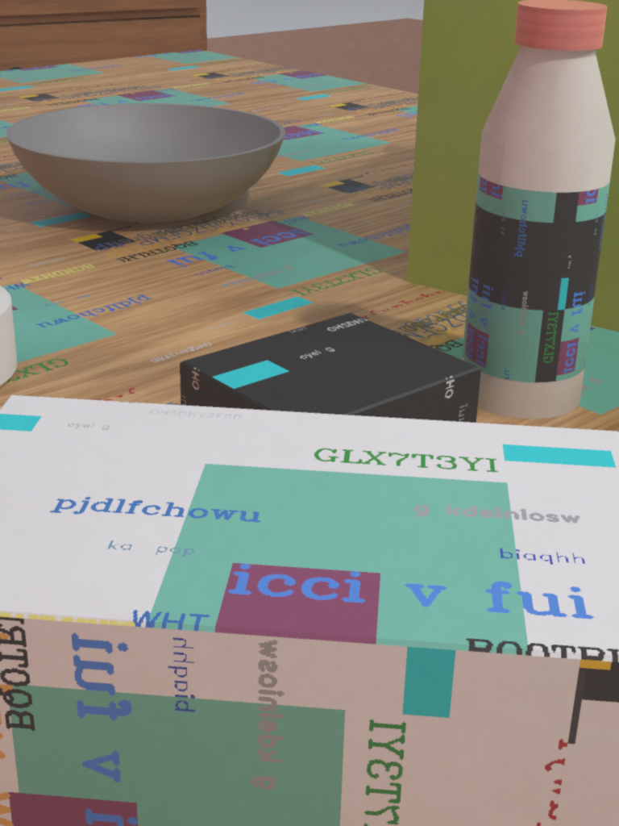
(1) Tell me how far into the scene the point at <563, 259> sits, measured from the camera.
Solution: 41.3 centimetres.
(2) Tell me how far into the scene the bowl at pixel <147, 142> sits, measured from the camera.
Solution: 74.0 centimetres.
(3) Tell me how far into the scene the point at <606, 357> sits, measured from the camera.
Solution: 49.6 centimetres.
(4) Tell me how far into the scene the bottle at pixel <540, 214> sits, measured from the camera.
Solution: 40.6 centimetres.
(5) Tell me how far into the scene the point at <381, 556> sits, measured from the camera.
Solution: 23.3 centimetres.
